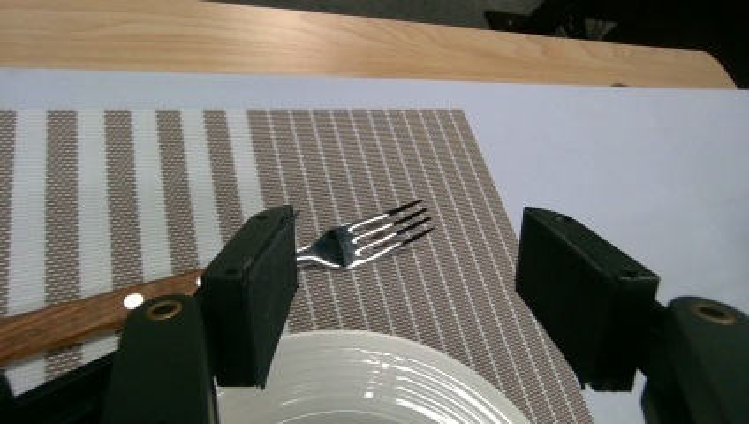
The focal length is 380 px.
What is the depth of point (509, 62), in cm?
35.7
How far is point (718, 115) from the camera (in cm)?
41.4
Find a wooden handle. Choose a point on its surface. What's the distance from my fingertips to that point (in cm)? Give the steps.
Where the fingertips would meet: at (409, 234), depth ≈ 11.2 cm
Wooden handle: at (43, 331), depth ≈ 13.6 cm
Ahead = object depth - fingertip depth = 13.6 - 11.2 = 2.4 cm
Right of the fingertips ≈ -12.9 cm
Down from the fingertips ≈ 3.6 cm
Straight-line distance = √(ahead² + right² + down²) = √(2.4² + (-12.9)² + 3.6²) = 13.6 cm
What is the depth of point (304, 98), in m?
0.23
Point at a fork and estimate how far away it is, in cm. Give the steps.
Position in the image: (354, 242)
Edges: (357, 221), (370, 262)
Apparent span = √((370 - 357)² + (262 - 221)²) = 43 px
Real span ≈ 2.3 cm
Distance = focal length · real span / apparent span = 380 · 2.3 / 43 = 20.3 cm
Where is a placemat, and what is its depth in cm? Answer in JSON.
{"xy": [133, 186], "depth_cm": 17.6}
